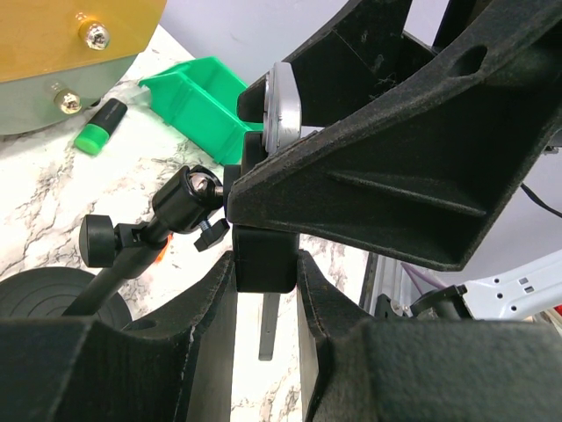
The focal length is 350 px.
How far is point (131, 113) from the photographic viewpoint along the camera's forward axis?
464 millimetres

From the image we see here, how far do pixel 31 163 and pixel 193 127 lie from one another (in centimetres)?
21.2

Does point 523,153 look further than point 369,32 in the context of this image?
No

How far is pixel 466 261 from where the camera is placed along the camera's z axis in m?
0.110

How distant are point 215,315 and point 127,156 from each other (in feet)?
1.265

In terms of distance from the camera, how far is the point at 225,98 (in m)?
0.566

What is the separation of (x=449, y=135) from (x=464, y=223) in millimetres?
29

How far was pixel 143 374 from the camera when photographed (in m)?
0.050

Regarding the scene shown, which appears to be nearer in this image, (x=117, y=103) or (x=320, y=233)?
(x=320, y=233)

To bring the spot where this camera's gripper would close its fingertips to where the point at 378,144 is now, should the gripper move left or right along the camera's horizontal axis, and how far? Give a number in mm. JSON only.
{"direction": "right", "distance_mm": 33}

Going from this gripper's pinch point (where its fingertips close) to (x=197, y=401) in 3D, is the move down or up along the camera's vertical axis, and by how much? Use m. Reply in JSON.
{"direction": "down", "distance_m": 0.019}

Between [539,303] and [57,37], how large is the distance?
0.530 metres

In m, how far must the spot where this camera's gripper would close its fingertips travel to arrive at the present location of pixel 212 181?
0.046

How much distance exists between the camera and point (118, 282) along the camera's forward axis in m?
0.205

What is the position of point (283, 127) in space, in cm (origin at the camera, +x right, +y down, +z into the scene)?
(0.0, -2.8, 11.2)

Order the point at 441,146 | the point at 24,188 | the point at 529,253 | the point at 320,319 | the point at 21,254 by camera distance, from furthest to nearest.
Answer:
the point at 529,253
the point at 24,188
the point at 21,254
the point at 441,146
the point at 320,319

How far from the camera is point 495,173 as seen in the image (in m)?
0.096

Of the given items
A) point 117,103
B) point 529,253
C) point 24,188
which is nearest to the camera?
point 24,188

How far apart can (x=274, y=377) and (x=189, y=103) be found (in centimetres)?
36.3

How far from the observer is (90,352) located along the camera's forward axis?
0.124ft

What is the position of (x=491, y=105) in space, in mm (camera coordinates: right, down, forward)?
(55, -29, 91)

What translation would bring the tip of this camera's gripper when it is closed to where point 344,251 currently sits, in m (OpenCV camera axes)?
(0.113, 0.045, 0.454)

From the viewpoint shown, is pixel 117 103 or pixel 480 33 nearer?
pixel 480 33

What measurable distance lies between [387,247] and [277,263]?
0.133 feet

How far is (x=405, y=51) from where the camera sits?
0.163m

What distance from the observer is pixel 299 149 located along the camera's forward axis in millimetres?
104

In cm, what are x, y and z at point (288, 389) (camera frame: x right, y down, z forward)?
(0.5, 18.8, 37.1)
